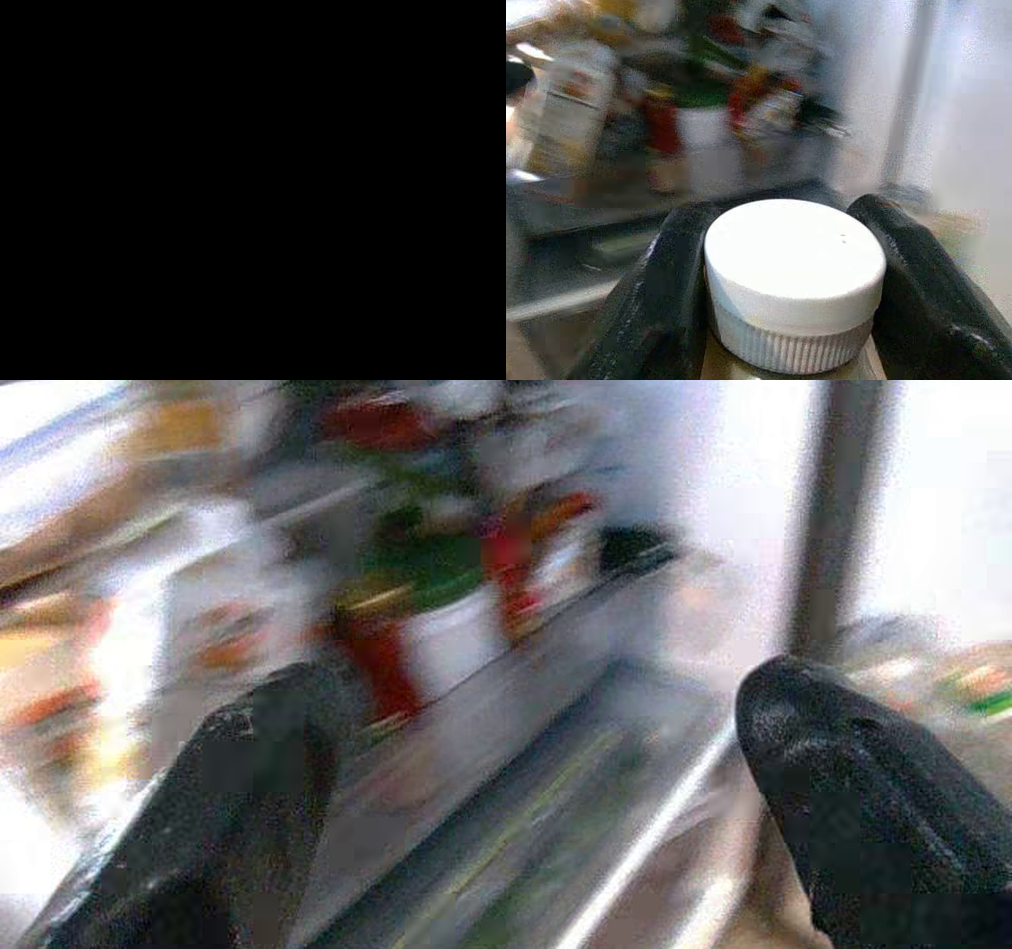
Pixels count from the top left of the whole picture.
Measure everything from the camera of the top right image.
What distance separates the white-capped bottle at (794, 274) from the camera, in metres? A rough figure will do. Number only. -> 0.06
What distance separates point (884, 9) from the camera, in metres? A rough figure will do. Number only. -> 0.44
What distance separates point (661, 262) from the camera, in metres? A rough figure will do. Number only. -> 0.07
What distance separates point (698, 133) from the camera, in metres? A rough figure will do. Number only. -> 0.52
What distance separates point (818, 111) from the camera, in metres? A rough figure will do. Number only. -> 0.55
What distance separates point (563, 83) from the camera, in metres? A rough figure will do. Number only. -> 0.41
